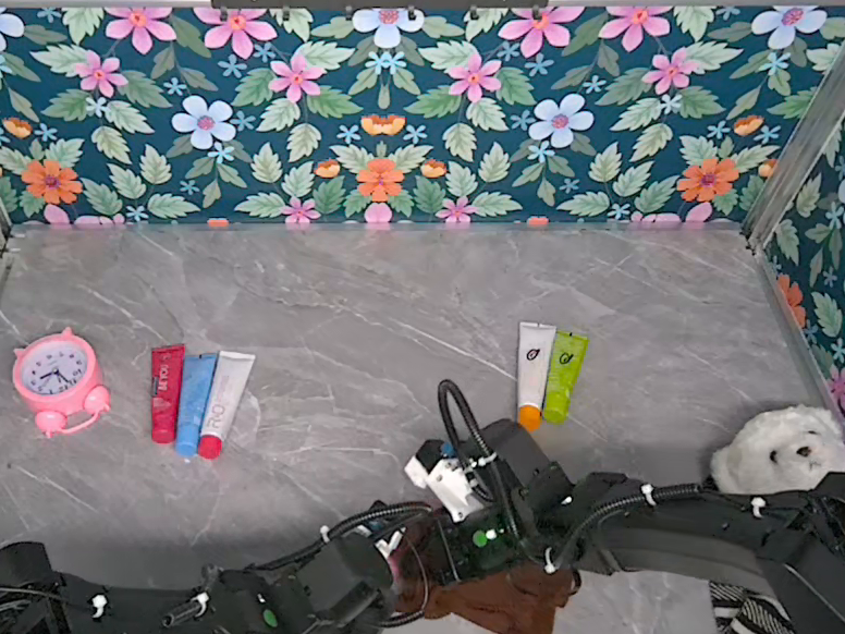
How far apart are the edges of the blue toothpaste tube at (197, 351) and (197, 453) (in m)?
0.147
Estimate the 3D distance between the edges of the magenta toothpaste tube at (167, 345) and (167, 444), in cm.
14.3
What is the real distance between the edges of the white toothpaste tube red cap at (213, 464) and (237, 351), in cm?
15.7
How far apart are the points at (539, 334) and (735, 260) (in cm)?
34.6
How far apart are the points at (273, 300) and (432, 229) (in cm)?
28.8
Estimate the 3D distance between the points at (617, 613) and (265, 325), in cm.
56.6
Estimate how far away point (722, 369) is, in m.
1.060
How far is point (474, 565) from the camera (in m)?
0.788
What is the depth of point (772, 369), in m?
1.064
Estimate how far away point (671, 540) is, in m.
0.573
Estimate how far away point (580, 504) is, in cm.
67.8
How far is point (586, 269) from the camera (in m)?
1.175
